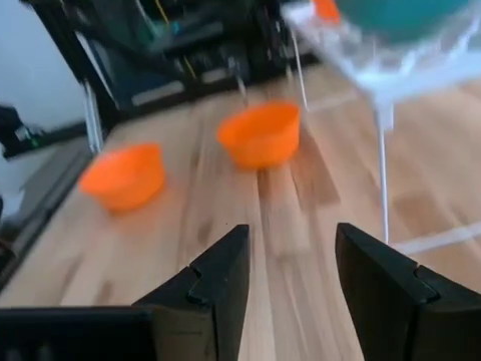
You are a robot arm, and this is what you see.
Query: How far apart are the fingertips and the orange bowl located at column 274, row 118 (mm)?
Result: 398mm.
